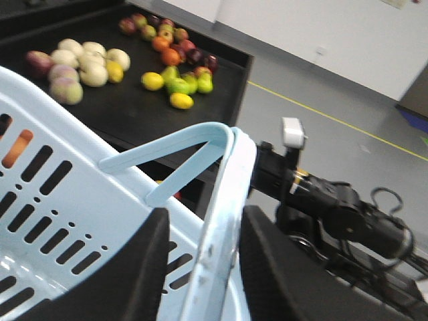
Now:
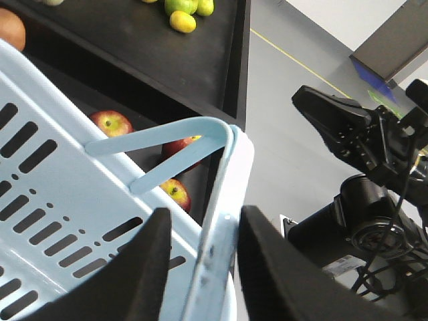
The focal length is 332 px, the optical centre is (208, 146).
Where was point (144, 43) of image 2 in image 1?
[145, 122]
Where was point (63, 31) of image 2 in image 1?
hidden
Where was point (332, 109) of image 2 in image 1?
moved
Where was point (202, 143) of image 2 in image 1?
moved
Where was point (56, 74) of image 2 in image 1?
hidden
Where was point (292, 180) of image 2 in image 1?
hidden
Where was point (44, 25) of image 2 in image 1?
hidden
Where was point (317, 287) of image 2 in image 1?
on the gripper
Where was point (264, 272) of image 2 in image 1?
on the gripper
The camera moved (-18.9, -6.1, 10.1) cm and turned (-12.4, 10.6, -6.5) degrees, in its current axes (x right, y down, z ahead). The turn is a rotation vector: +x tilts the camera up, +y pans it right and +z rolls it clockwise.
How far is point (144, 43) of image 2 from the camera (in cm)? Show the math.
In image 1: (145, 122)
Lens distortion: small
Without the rotation = (145, 122) rotated by (12.4, -10.6, 6.5) degrees = (82, 32)
Parallax in x = 82 - 144 = -62 px
Pixels from centre = 82 - 208 = -126 px
Depth = (focal length * move right - pixels from centre * move ahead) / parallax = (332 * (-18.9) - (-126) * 10.1) / (-62) = (-6274.8 - (-1272.6)) / (-62) = -5002.2 / (-62) = 80.7 cm
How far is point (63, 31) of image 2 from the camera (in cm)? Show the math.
In image 1: hidden, so can't triangulate
Depth by eye: about 56.4 cm
